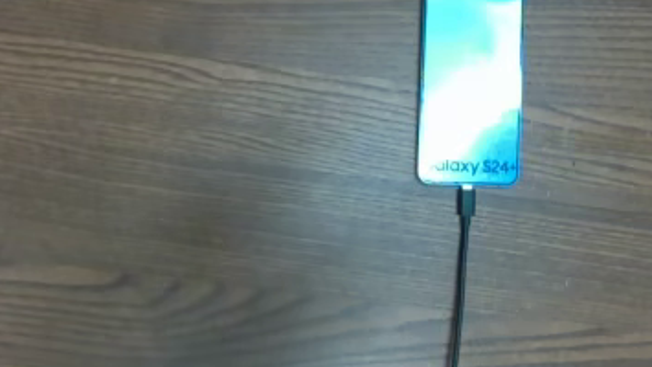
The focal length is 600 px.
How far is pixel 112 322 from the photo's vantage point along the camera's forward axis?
0.433 meters

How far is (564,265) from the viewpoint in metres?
0.447

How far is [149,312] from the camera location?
434mm

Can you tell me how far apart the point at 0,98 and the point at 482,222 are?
36.2 cm

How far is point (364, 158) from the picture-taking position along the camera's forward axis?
0.442 metres

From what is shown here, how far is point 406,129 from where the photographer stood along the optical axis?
444 mm

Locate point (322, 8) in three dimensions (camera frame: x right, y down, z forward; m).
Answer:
(-0.003, -0.129, 0.444)

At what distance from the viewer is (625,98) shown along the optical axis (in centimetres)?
45.2

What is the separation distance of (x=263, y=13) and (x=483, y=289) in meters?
0.262

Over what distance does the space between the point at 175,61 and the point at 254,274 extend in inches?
6.52

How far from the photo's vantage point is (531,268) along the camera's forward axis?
446 mm

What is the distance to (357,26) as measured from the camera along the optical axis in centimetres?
44.5

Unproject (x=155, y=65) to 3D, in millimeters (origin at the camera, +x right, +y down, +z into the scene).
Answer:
(-124, -86, 438)

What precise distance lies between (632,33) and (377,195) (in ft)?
0.768

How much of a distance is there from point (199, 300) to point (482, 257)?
212mm

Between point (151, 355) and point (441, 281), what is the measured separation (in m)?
0.220

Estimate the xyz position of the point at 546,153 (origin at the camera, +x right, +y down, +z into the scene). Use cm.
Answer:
(16.7, -2.3, 44.9)

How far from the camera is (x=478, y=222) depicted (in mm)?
445
